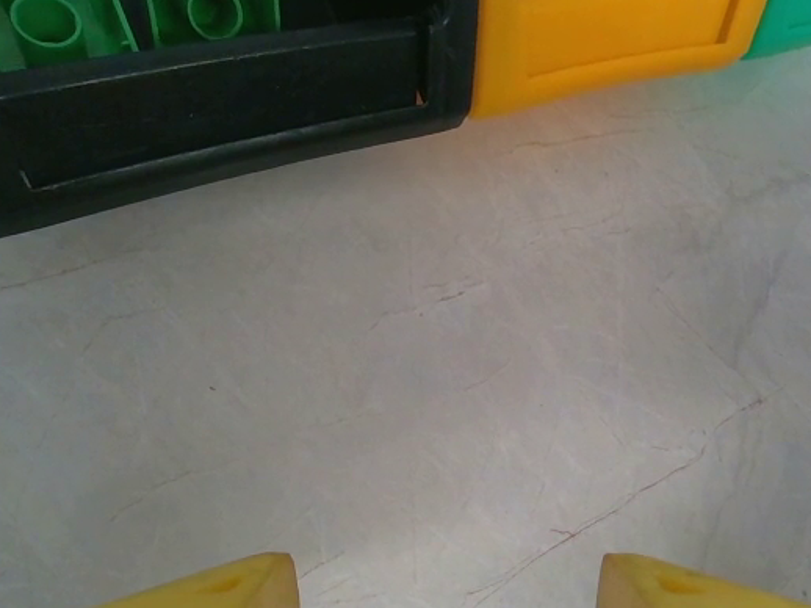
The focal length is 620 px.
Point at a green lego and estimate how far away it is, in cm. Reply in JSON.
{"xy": [190, 8], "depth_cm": 14.7}
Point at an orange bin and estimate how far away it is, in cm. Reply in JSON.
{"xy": [558, 36], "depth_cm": 16.8}
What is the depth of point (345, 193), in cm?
17.9
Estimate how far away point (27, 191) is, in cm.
11.6
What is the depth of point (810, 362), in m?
0.24
